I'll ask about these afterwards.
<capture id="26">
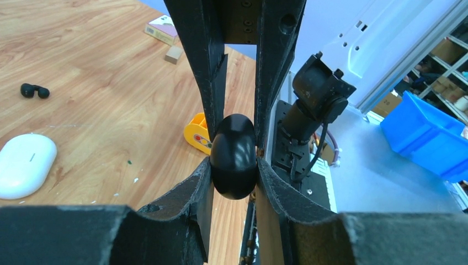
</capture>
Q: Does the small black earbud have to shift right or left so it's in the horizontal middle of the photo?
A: right
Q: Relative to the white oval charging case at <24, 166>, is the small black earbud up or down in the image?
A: up
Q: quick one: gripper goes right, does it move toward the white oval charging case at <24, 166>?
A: no
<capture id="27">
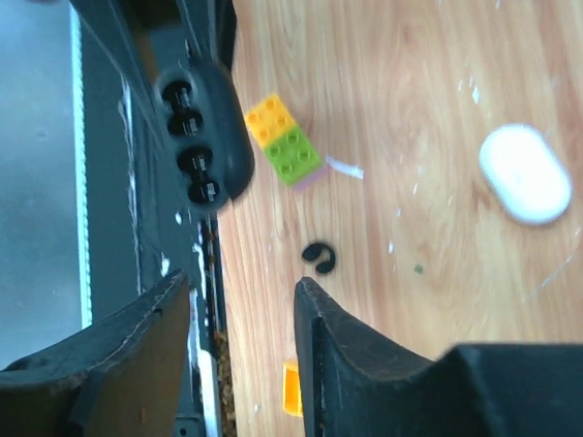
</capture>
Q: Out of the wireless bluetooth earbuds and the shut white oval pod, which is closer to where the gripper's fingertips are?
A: the wireless bluetooth earbuds
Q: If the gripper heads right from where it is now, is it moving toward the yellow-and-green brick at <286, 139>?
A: yes
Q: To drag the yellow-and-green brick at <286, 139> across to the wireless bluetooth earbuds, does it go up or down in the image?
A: down
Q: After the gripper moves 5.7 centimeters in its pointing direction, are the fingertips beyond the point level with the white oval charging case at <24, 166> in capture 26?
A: yes
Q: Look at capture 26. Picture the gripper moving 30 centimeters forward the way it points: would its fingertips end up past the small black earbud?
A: yes
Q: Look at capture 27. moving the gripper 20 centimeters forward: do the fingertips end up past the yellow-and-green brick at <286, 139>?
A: yes
